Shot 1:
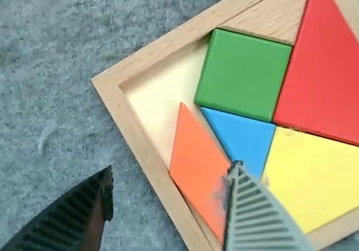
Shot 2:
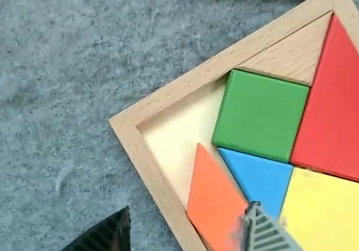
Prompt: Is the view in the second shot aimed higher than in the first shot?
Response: yes

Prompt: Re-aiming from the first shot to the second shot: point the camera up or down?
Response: up

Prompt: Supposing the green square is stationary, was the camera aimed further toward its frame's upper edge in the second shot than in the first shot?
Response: yes

